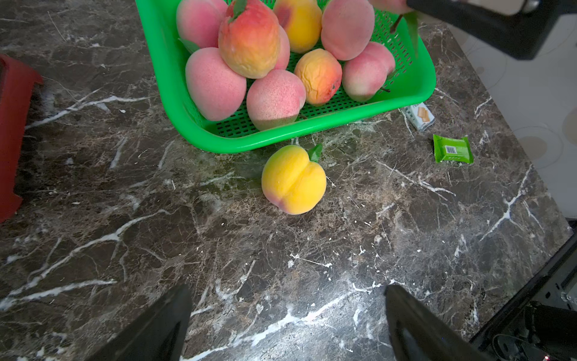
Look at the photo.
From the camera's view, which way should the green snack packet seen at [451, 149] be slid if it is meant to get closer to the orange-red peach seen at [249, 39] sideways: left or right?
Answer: left
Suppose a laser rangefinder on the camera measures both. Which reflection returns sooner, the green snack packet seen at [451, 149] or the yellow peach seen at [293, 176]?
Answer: the yellow peach
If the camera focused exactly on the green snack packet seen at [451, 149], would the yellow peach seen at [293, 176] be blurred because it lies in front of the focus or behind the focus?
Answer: in front of the focus
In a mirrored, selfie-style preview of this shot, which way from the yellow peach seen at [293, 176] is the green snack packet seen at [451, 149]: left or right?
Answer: left
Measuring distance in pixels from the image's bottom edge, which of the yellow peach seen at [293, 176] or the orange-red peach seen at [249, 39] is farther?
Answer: the orange-red peach
